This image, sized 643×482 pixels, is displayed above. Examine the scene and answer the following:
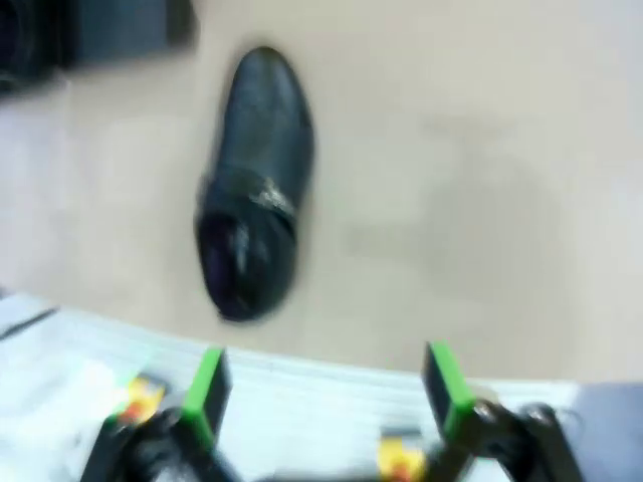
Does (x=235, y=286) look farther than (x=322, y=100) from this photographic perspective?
No

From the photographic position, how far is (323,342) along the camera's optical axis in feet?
1.332

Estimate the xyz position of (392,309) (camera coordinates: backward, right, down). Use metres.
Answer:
(-0.378, 0.074, 0.066)

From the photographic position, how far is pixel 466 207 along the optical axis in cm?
33.4

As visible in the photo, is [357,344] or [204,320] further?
[204,320]

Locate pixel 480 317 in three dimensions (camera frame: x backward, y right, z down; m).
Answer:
(-0.359, 0.169, 0.075)

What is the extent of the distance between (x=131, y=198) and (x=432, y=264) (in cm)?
36.1

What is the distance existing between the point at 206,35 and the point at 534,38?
343mm

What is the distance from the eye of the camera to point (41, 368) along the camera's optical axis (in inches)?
25.07

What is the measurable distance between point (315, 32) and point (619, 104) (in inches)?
12.89

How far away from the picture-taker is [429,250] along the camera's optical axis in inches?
13.90

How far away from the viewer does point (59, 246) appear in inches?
18.18

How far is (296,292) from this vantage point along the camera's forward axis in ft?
1.296

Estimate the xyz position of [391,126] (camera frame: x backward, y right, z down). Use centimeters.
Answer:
(-33.0, 6.6, -11.5)

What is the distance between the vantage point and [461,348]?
37.2 cm

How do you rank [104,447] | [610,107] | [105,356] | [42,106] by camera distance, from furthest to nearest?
[105,356] → [42,106] → [610,107] → [104,447]

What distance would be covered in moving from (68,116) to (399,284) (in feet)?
1.602

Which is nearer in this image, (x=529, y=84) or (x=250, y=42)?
(x=529, y=84)

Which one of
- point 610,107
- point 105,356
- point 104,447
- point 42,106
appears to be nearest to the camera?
point 104,447

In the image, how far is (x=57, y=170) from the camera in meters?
0.427

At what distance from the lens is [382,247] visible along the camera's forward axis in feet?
1.189

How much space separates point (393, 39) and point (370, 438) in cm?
61.5

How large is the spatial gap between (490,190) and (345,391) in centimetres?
40.7
